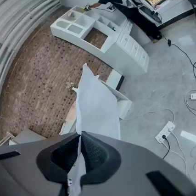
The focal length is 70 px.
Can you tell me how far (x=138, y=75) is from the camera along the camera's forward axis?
137.7 centimetres

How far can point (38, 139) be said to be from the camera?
982mm

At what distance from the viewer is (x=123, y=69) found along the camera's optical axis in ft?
4.889

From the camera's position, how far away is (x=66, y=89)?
4.304 ft

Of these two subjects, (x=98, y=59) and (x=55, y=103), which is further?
(x=98, y=59)

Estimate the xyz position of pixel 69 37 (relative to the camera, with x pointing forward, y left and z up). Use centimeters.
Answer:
(104.9, 49.5, 121.1)

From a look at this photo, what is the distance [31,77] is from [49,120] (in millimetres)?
1021

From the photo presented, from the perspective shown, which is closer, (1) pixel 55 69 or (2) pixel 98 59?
(1) pixel 55 69

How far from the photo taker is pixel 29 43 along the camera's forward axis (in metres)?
0.851

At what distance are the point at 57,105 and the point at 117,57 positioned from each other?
150.1 centimetres

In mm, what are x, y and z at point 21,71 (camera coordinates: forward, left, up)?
(884, 1595, 594)

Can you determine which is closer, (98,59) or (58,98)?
(58,98)

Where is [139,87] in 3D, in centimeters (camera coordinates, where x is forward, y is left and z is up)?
(123.5, -74.8, 17.9)

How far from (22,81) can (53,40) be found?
117.7cm

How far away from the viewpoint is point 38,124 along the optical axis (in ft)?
3.720

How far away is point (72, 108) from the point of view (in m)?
1.253

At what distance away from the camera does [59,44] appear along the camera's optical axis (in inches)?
45.56

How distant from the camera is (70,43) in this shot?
1.240m

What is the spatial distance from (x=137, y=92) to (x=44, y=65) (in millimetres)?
1887

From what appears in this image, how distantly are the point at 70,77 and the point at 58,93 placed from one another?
0.409 meters

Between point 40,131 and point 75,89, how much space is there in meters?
1.286
